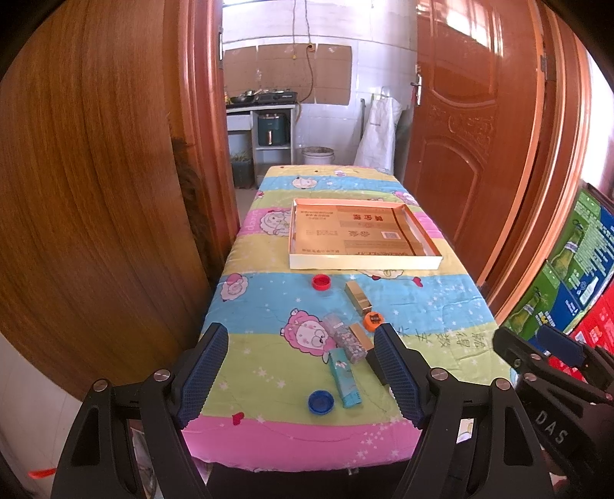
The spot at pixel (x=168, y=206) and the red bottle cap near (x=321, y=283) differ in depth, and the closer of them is the spot at pixel (x=168, y=206).
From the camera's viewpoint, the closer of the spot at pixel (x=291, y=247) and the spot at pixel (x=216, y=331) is the spot at pixel (x=216, y=331).
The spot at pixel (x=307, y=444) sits 204 mm from the camera.
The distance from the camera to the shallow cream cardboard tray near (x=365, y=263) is 413 mm.
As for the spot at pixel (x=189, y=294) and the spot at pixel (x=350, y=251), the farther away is the spot at pixel (x=350, y=251).
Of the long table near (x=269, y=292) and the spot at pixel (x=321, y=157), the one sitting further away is the spot at pixel (x=321, y=157).
